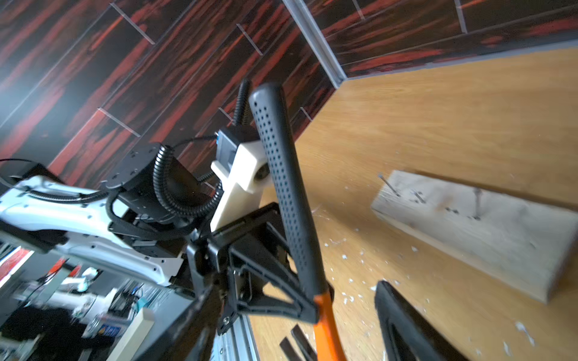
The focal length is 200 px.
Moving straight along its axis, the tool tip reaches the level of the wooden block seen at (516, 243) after 9.7 cm.
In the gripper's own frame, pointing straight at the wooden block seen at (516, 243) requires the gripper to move down.
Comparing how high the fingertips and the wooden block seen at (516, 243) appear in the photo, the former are lower.
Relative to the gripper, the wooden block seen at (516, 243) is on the right.
